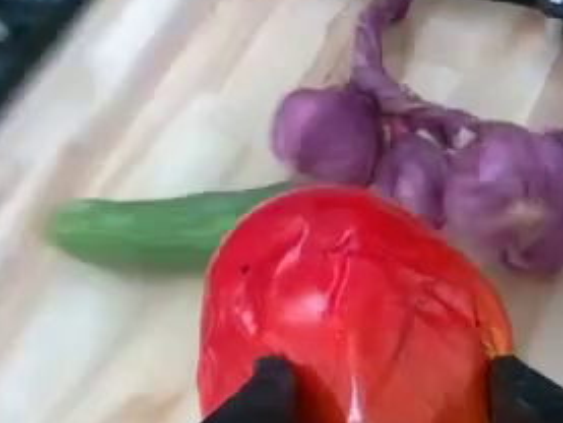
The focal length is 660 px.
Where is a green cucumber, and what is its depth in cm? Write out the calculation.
Pixel: (139, 232)
Opposite edges: (167, 200), (173, 271)
Size in pixels = √((173 - 167)² + (271 - 200)²) = 71 px
Physical size ≈ 3.6 cm
Depth = focal length × physical size / size in pixels = 660 × 3.6 / 71 = 33.5 cm
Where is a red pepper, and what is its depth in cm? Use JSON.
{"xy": [346, 291], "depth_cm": 10.3}
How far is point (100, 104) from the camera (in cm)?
40.4
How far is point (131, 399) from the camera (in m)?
0.313
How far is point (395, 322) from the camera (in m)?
0.100
